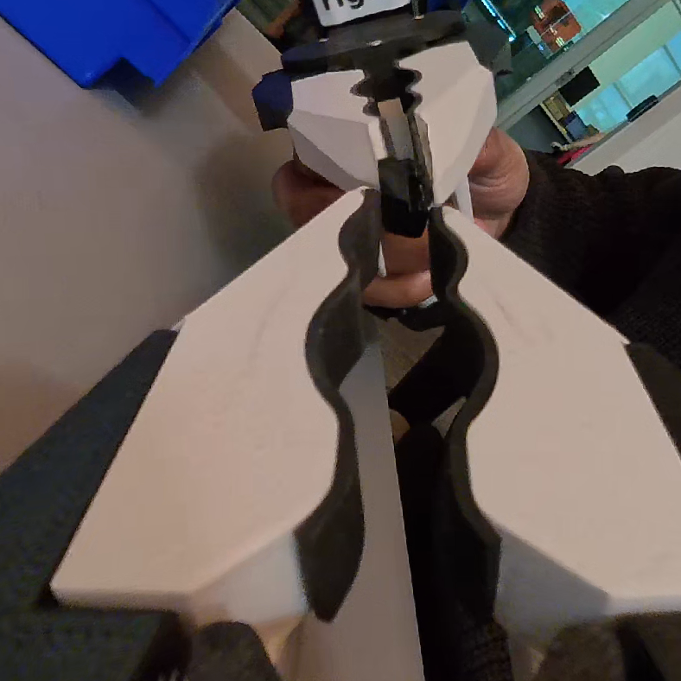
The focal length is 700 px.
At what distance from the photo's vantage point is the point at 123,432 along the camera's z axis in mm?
85

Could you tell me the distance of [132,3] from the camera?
0.27 meters

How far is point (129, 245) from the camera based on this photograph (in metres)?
0.26

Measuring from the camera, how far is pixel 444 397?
1.595 feet

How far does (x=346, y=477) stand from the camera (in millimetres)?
79

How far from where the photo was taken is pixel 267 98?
0.728 ft

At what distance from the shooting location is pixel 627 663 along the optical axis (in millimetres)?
62
